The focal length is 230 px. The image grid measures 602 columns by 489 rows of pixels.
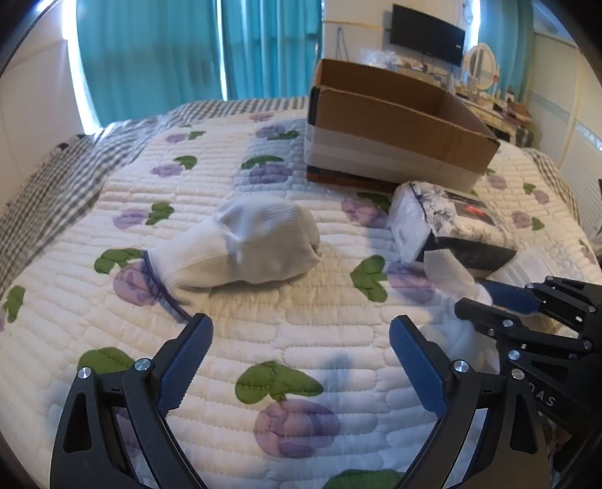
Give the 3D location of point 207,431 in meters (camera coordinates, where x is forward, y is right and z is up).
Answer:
(0.093, -0.051, -0.098)

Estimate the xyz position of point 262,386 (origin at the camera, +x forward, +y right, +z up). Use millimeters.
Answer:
(119, -21, -78)

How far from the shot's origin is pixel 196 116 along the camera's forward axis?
39.3 cm

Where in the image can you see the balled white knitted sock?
[245,245]

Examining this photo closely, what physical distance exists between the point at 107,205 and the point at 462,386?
1.089 feet

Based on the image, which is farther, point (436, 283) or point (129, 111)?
point (129, 111)

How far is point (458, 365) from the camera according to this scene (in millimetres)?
64

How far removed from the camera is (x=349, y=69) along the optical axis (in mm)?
266

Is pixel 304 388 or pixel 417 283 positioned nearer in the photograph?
pixel 304 388

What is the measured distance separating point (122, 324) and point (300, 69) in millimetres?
2266

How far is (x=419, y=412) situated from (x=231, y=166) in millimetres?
308

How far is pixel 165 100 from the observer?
3.291 ft

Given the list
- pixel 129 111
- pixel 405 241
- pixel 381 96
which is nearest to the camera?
pixel 405 241

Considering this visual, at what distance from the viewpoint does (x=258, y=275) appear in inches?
5.89

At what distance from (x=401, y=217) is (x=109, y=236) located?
26.6 centimetres

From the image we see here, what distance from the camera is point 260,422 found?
0.102 m

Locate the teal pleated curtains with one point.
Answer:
(188, 53)

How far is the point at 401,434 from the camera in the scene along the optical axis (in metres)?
0.099

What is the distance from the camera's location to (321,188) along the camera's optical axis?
0.247 metres
